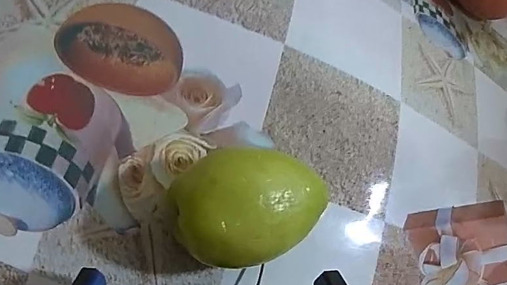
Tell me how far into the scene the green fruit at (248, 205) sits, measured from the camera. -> about 117 millimeters
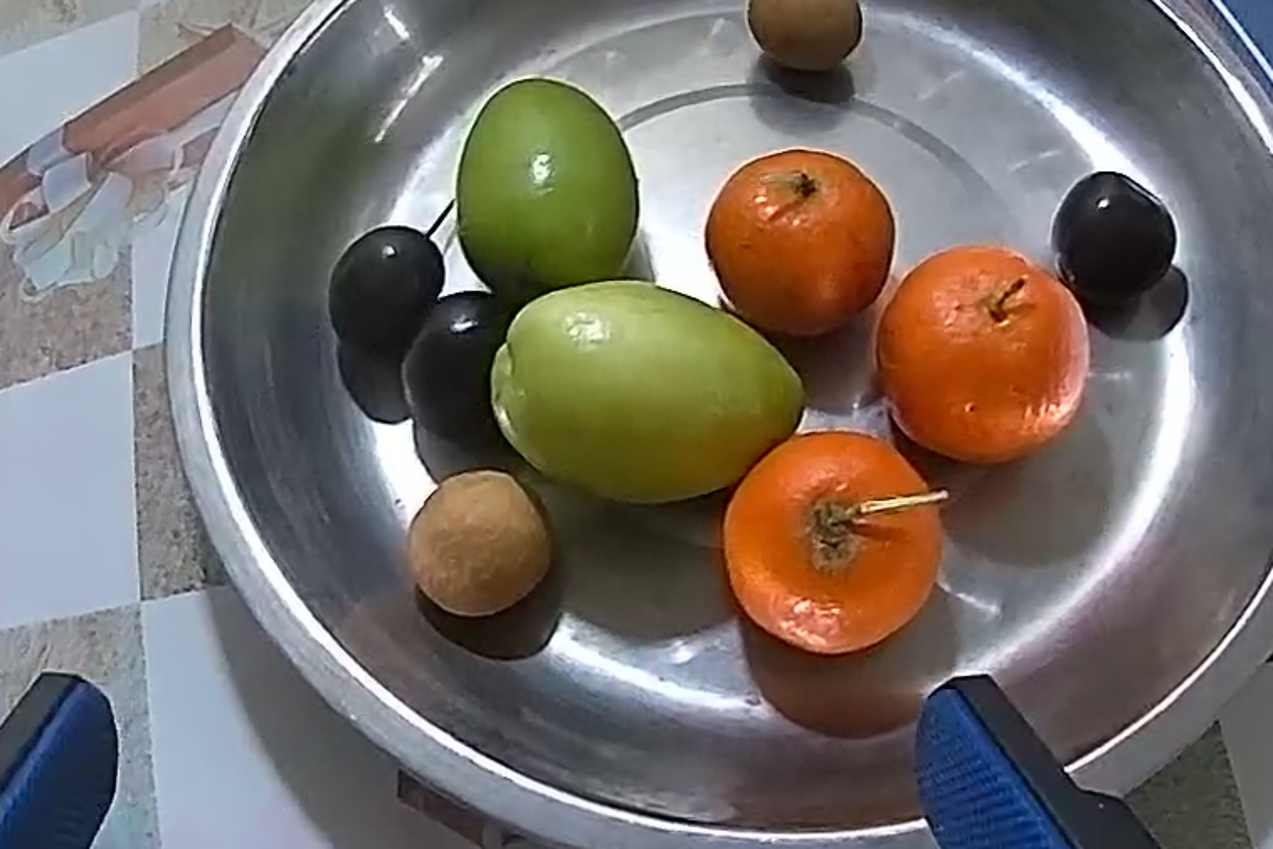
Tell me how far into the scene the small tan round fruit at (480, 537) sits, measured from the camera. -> about 173 millimeters
